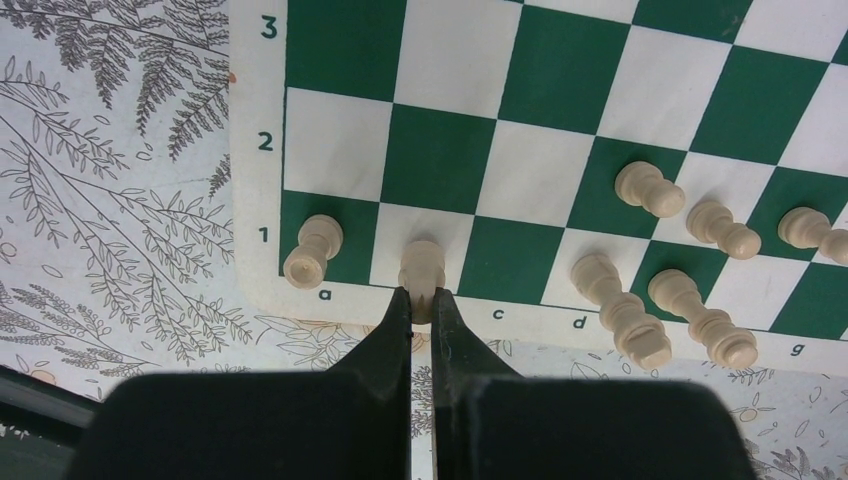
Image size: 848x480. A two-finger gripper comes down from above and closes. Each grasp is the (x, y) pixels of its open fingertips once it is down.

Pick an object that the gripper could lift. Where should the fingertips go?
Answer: [[274, 218], [365, 258]]

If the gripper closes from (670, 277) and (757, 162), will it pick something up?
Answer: No

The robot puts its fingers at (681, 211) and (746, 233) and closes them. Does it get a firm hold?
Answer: Yes

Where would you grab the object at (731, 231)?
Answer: [[665, 207], [764, 234]]

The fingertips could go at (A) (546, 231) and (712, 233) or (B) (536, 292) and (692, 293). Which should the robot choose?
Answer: B

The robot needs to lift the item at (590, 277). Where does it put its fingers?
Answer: [[559, 331], [670, 269]]

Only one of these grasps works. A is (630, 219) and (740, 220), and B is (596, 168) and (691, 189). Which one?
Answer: B

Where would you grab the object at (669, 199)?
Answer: [[606, 224], [675, 140]]

